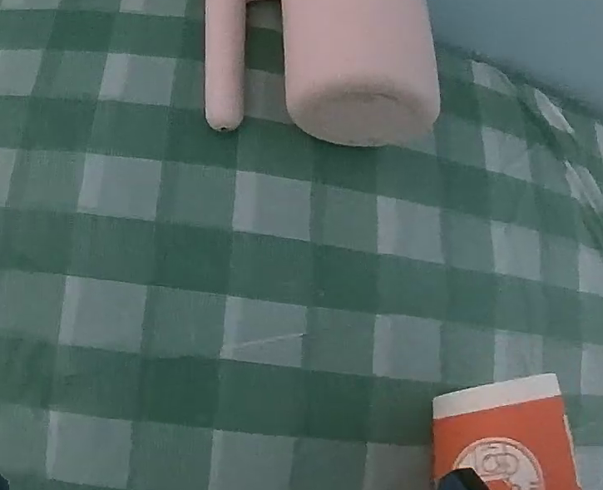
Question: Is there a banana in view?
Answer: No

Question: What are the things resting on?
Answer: A checked tablecloth

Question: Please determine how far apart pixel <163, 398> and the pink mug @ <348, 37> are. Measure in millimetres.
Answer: 169 millimetres

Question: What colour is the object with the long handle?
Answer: Pink

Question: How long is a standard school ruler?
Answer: A standard school ruler is about 30 centimetres long.

